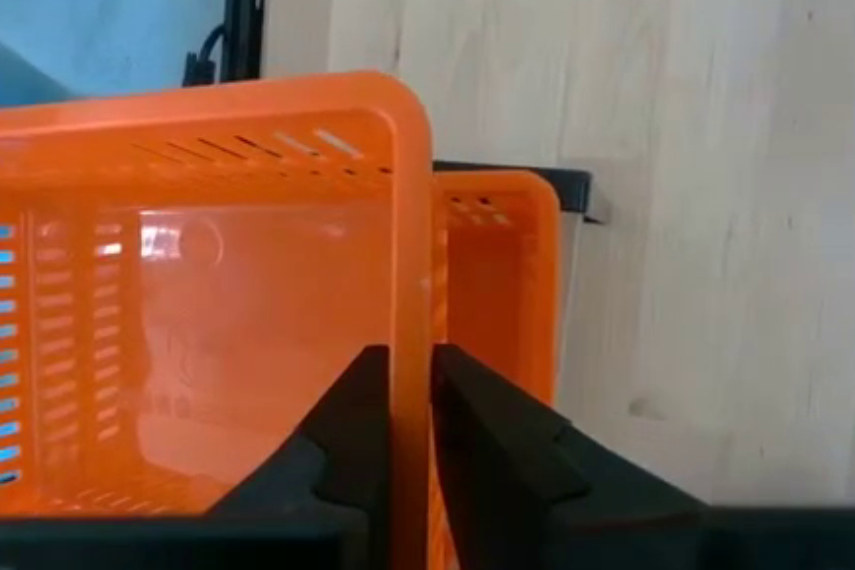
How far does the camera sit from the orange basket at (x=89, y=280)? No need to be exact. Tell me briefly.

Depth: 204 mm.

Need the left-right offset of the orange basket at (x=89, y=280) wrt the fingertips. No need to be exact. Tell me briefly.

94 mm to the left, more or less.

